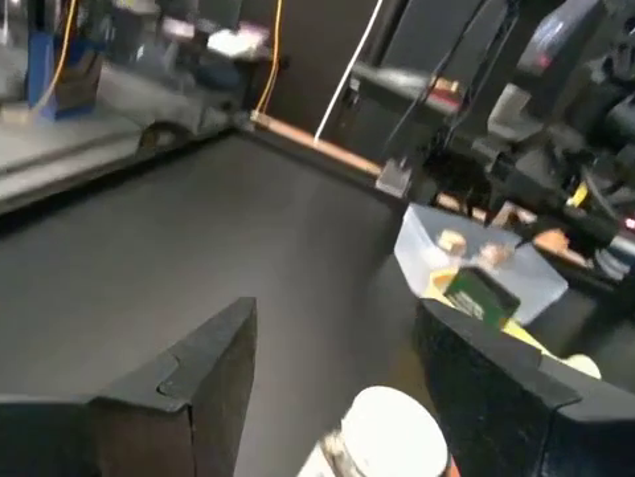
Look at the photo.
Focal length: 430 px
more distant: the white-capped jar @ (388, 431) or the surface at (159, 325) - the surface at (159, 325)
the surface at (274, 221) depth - 0.55 metres
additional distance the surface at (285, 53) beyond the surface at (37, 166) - 0.50 metres
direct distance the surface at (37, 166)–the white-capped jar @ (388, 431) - 2.45 metres
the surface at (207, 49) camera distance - 2.03 metres
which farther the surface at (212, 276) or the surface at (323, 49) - the surface at (323, 49)
